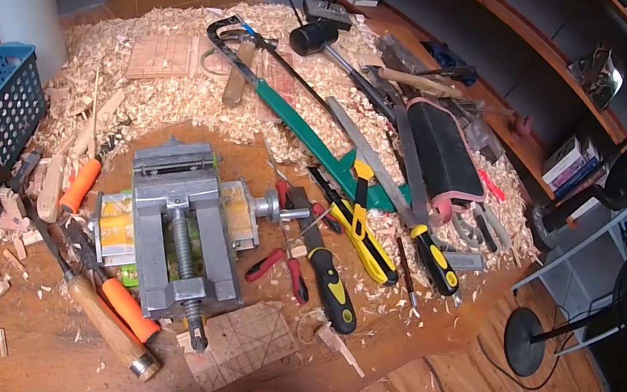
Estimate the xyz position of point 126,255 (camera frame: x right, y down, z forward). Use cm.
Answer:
(-19.3, 6.3, 29.3)

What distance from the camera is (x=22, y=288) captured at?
254 millimetres

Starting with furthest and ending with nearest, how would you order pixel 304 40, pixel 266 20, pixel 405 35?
pixel 405 35 → pixel 266 20 → pixel 304 40

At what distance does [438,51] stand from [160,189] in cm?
135.1

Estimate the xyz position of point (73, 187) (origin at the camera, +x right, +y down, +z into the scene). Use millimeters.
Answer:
(-293, -11, 321)

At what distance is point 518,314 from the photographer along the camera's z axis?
4.144ft

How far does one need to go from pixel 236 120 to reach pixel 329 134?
5.76 inches

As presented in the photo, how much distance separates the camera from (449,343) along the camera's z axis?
0.397 metres

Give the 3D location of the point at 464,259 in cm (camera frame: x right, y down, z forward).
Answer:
(23.6, 9.6, 45.8)

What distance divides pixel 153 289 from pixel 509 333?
5.024 ft

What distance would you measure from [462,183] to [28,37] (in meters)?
0.753

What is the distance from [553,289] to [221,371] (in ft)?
5.188

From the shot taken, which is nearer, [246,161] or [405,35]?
[246,161]

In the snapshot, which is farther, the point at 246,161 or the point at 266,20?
the point at 266,20

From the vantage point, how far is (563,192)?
1023 millimetres

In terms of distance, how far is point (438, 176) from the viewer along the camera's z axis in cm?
48.9

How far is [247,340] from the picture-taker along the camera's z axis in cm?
31.4

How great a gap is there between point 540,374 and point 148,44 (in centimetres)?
191.4

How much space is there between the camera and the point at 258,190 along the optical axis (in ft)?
1.416

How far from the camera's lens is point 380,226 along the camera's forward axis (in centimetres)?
45.1

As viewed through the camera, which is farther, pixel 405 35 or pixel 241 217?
pixel 405 35

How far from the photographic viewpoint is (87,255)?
0.988ft

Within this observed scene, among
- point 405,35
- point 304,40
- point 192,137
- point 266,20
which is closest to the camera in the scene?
point 192,137
